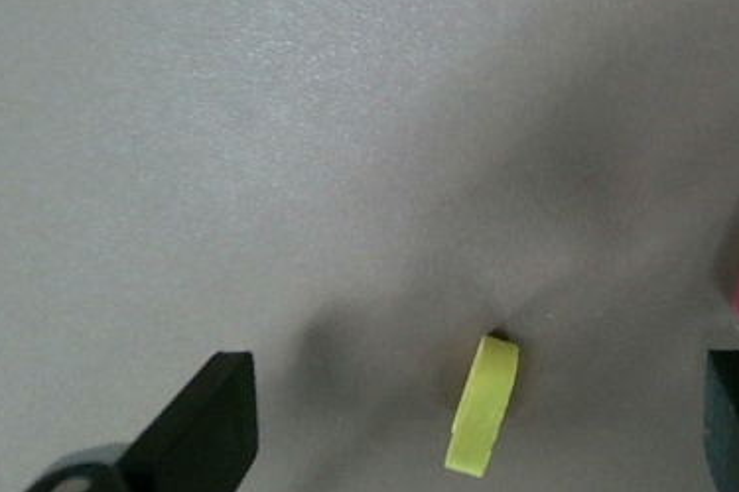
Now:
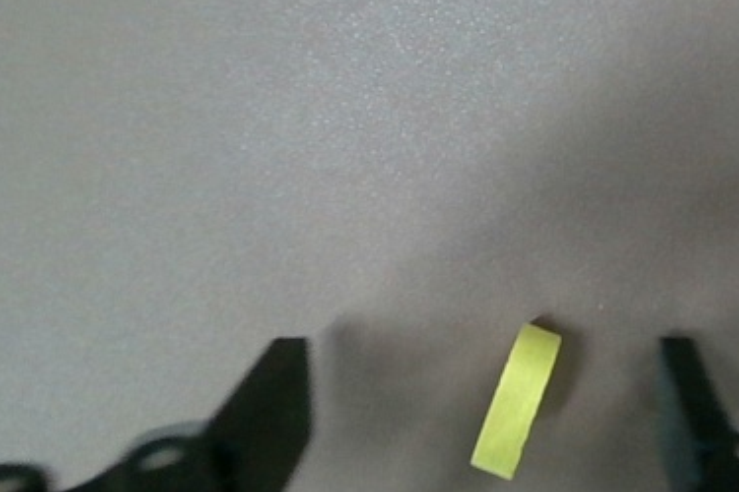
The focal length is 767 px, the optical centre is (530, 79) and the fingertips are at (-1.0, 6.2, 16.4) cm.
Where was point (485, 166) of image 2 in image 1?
[442, 194]
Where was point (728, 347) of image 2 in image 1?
[663, 344]
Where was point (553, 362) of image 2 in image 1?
[516, 370]
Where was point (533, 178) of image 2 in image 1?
[486, 204]
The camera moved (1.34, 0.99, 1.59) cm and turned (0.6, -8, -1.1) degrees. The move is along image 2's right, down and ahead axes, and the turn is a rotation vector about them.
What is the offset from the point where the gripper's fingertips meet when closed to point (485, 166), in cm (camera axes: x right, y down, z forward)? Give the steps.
Match in image 1: (442, 194)
Lens distortion: small
With the camera's turn undone = (442, 194) rotated by (-0.6, 8, 1.1) degrees = (547, 201)
Shift in x = 547 − 485 = 62 px
Pixels from centre = 547 − 530 = 17 px
Depth = (focal length × move right − pixels from centre × move ahead) ÷ shift = (767 × 1.34 − 17 × 1.59) ÷ 62 = (1027.78 − 27.03) ÷ 62 = 1000.75 ÷ 62 = 16.1 cm
Right of the camera = (x − centre x) × depth ÷ focal length = (485 − 530) × 16.1 ÷ 767 = -0.9 cm
Down from the camera = (y − centre y) × depth ÷ focal length = (166 − 79) × 16.1 ÷ 767 = 1.8 cm
From the fingertips = (right, down, depth) − fingertips = (-0.9, 1.8, 16.1) − (-1.0, 6.2, 16.4) = (0.1, -4.4, -0.3) cm
If I closed now, would that point be between the fingertips? no
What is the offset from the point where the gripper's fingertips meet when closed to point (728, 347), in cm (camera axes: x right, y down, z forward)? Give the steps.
Match in image 1: (663, 344)
Lens distortion: small
With the camera's turn undone = (663, 344) rotated by (-0.6, 8, 1.1) degrees = (772, 366)
Shift in x = 772 − 728 = 44 px
Pixels from centre = 772 − 530 = 242 px
Depth = (focal length × move right − pixels from centre × move ahead) ÷ shift = (767 × 1.34 − 242 × 1.59) ÷ 44 = (1027.78 − 384.78) ÷ 44 = 643 ÷ 44 = 14.6 cm
Right of the camera = (x − centre x) × depth ÷ focal length = (728 − 530) × 14.6 ÷ 767 = 3.8 cm
Down from the camera = (y − centre y) × depth ÷ focal length = (347 − 79) × 14.6 ÷ 767 = 5.1 cm
From the fingertips = (right, down, depth) − fingertips = (3.8, 5.1, 14.6) − (-1.0, 6.2, 16.4) = (4.8, -1.1, -1.8) cm
If I closed now, would that point be between the fingertips? maybe
